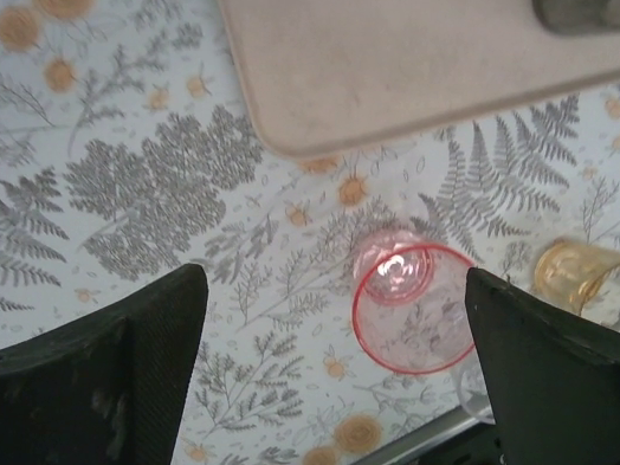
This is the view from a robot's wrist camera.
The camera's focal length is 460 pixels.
<question>quick q: the surface at (x=137, y=275) under 80 cm from the cam? Reply YES or NO.</question>
<answer>YES.</answer>
<question>Distance of the surface at (x=338, y=142) from the lens (centimeters)? Reply in plain English.</question>
<answer>Roughly 33.7 cm from the viewpoint.</answer>
<question>From the camera, how far is the surface at (x=562, y=64) (centimeters)? Reply in plain English.</question>
<answer>That's 32.7 cm.</answer>
<question>How far is the surface at (x=453, y=420) from me, looking through this camera (centimeters)? Reply in plain English.</question>
<answer>The surface at (x=453, y=420) sits about 40.2 cm away.</answer>
<question>Looking at this photo, what's the depth of the surface at (x=354, y=269) (centimeters)? Reply in plain English.</question>
<answer>I'd estimate 35.3 cm.</answer>
<question>How far does the camera sit from the surface at (x=226, y=210) (centimeters)? Reply in plain English.</question>
<answer>Close to 35.1 cm.</answer>
<question>How far apart are the surface at (x=562, y=64) and the surface at (x=338, y=142) in real space, point to point (centimeters)? Reply in plain English.</question>
<answer>approx 17.5 cm</answer>
